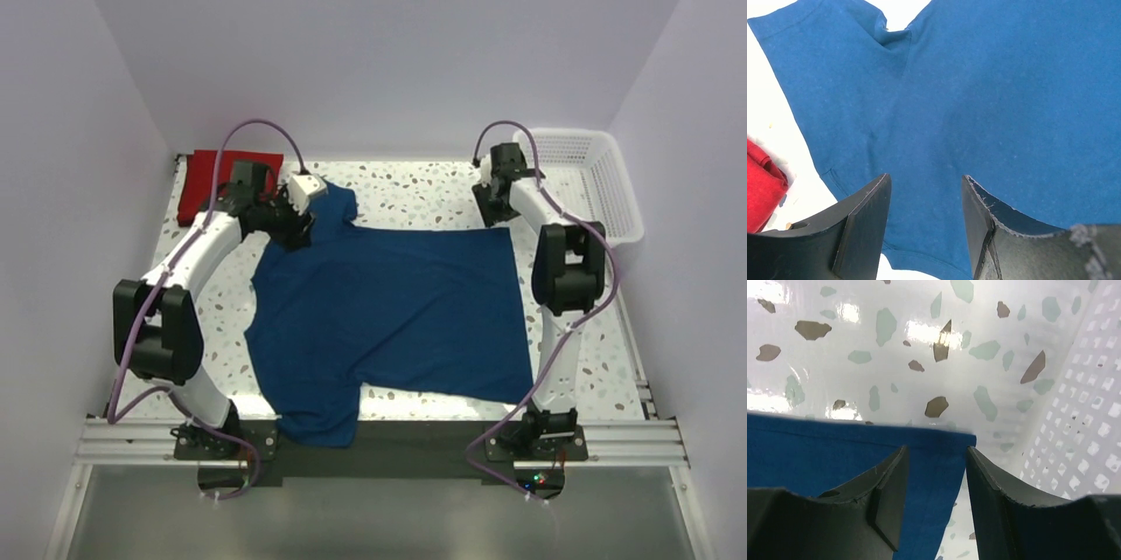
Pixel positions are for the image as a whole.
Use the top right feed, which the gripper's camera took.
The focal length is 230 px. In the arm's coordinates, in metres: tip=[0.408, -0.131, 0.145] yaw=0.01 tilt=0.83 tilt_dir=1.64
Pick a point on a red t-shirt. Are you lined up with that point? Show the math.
Red t-shirt: at (761, 192)
Going straight down, the gripper lands at: (937, 160)
Offset right in the picture ≈ -0.175 m
Offset up in the picture ≈ -0.029 m
Picture right, in the arm's axes = (cos(yaw), sin(yaw)) = (cos(0.01), sin(0.01)) = (1.000, 0.010)
Picture up, in the arm's axes = (-sin(yaw), cos(yaw)) = (-0.010, 1.000)
Move = offset right * picture right + offset up * picture up = -0.175 * (1.000, 0.010) + (-0.029) * (-0.010, 1.000) = (-0.175, -0.031) m
New position = tip + move = (0.408, -0.131) + (-0.175, -0.031) = (0.233, -0.162) m
Distance to move = sqrt((-0.175)^2 + (-0.031)^2) = 0.178 m
Lined up (within 0.02 m)? 0.178 >= 0.02, so no
